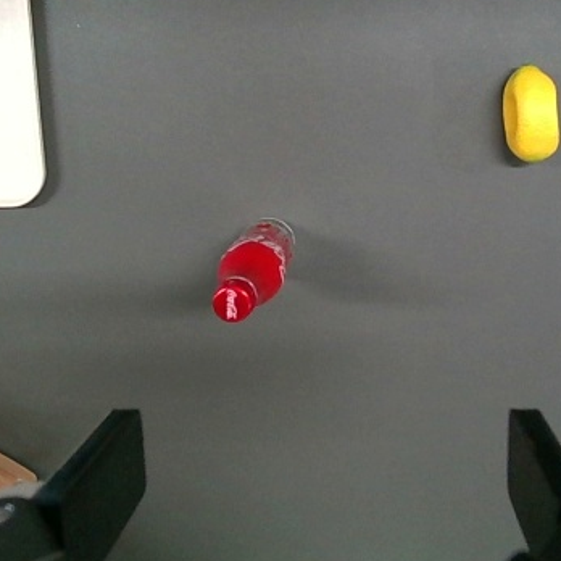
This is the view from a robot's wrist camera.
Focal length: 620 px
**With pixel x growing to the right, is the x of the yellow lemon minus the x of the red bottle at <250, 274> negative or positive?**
Positive.

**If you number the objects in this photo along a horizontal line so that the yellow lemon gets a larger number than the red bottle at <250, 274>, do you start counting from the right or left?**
Left.

